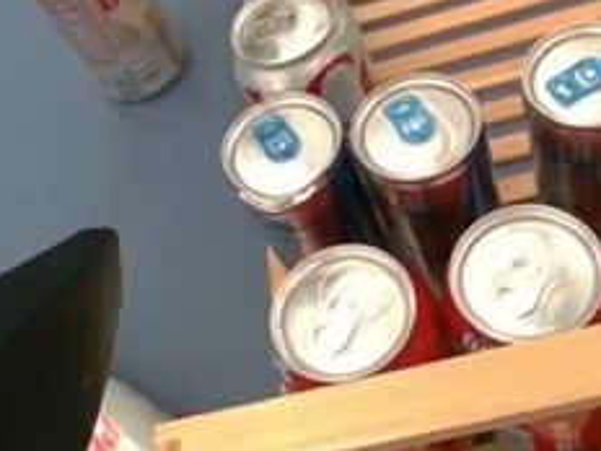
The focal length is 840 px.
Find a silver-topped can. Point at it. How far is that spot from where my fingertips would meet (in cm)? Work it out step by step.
Where the fingertips would meet: pixel (370, 266), depth ≈ 11.0 cm
Silver-topped can: pixel (299, 47), depth ≈ 39.1 cm
Forward = object depth - fingertip depth = 39.1 - 11.0 = 28.1 cm
Right of the fingertips ≈ -0.7 cm
Down from the fingertips ≈ -5.2 cm
Distance = √(forward² + right² + down²) = √(28.1² + (-0.7)² + (-5.2)²) = 28.6 cm
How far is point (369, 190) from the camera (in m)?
0.341
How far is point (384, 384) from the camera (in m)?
0.247
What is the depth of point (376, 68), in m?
0.547
